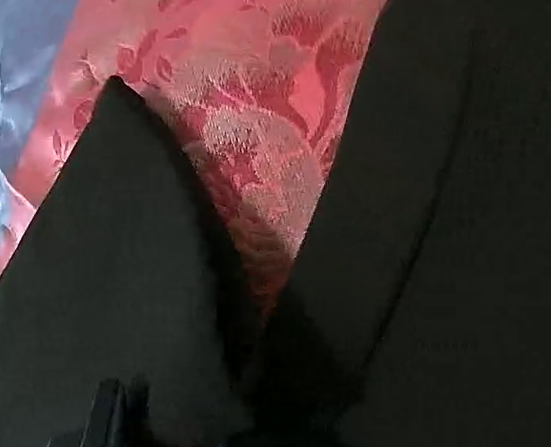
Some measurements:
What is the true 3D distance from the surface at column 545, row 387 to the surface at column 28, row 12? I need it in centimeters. They're about 36.8 centimeters apart.
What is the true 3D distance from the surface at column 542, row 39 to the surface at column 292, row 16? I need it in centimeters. They're about 7.8 centimeters apart.
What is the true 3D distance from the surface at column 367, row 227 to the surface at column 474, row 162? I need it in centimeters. They're about 2.7 centimeters apart.
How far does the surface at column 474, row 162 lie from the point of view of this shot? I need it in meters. Roughly 0.091 meters from the viewpoint.
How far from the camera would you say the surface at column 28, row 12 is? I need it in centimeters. Roughly 30.0 centimeters.
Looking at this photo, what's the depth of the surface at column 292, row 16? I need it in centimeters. I'd say 13.7 centimeters.
